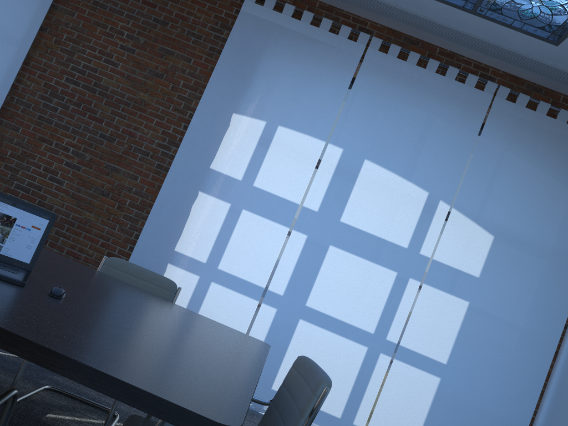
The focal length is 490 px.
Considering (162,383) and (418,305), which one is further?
(418,305)

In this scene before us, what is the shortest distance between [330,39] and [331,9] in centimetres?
39

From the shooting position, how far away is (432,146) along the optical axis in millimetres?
4786

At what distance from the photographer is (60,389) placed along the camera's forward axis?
3.13m

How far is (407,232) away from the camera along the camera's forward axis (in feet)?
15.4

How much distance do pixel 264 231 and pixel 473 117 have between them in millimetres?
2332

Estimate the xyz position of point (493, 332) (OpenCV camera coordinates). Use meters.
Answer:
(1.96, 0.93, 4.59)

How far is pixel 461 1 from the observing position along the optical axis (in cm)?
426

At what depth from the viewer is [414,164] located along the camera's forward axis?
15.6 ft

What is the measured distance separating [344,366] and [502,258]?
5.96ft

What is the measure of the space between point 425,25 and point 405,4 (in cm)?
31

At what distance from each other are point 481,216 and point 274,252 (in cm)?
201

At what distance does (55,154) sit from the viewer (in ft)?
16.2

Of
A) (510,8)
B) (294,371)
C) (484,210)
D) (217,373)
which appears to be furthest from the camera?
(484,210)

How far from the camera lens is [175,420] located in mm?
1253

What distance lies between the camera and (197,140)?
15.9 ft

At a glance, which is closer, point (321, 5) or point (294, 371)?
point (294, 371)

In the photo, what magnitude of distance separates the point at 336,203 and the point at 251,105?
4.21ft

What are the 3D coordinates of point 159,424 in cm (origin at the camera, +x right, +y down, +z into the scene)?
(-44, 68, 175)

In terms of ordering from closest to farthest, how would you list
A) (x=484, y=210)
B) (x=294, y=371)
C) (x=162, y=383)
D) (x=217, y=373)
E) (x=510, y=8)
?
1. (x=162, y=383)
2. (x=217, y=373)
3. (x=294, y=371)
4. (x=510, y=8)
5. (x=484, y=210)

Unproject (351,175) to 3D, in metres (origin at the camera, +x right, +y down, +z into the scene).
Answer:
(0.66, -0.55, 4.77)

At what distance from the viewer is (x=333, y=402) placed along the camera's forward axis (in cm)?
455

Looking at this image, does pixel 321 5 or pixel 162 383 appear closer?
pixel 162 383
